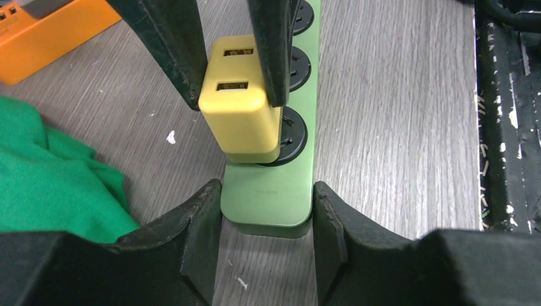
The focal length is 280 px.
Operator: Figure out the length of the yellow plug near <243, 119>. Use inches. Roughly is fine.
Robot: 2 in
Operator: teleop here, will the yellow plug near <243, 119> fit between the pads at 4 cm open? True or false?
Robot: true
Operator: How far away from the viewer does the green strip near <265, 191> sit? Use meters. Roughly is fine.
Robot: 0.13 m
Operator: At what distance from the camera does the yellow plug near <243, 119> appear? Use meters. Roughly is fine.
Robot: 0.10 m
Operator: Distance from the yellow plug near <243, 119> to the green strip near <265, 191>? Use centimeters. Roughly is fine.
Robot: 5 cm
